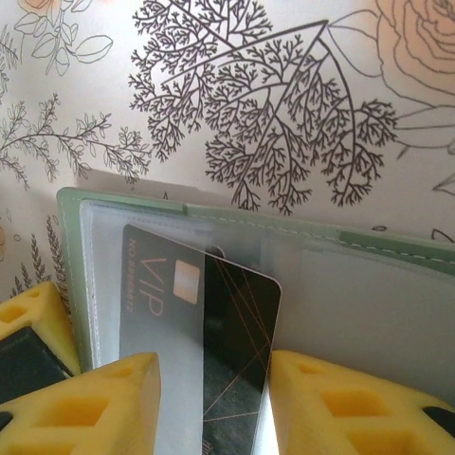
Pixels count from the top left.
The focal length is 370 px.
### In the direction the fingers point, how far is the glossy black plastic card at (216, 321) ahead of the jaws? Answer in a sentence.
To be level with the glossy black plastic card at (216, 321), the gripper must still advance 0.6 in.

### In the direction the fingers point, how far is the floral-printed table covering at (216, 115) ahead of the jaws? Answer in a sentence.
To be level with the floral-printed table covering at (216, 115), the gripper must still advance 1.3 in.

### How far across, left or right, is the open grey-green stitched card holder at (398, 252) from the jaws? Answer in a sentence.
The lateral offset of the open grey-green stitched card holder at (398, 252) from the gripper fingertips is 1.5 in right.

